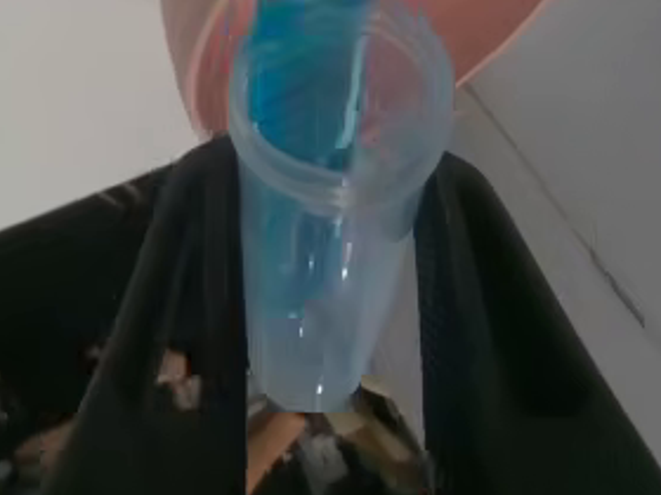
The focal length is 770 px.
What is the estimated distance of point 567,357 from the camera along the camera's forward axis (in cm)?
8.9

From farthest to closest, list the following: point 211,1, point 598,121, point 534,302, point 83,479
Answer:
point 598,121 → point 211,1 → point 534,302 → point 83,479

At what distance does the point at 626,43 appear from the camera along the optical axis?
351mm

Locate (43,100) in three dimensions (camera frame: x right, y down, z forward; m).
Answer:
(-0.116, -0.060, 0.298)

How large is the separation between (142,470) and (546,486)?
3.8 centimetres

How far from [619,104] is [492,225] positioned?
29.3 centimetres

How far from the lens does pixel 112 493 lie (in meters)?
0.072

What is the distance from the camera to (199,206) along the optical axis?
0.111 metres

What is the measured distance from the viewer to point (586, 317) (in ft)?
1.490

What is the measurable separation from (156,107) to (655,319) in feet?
0.893

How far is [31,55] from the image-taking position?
0.274 metres

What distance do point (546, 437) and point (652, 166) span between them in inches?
12.61

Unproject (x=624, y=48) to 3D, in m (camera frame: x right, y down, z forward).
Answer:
(0.131, -0.090, 0.351)

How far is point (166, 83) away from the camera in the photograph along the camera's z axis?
33.6 centimetres

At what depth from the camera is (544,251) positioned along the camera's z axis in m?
0.462

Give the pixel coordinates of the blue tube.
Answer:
[310, 196]

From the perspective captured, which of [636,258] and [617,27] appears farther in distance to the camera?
[636,258]
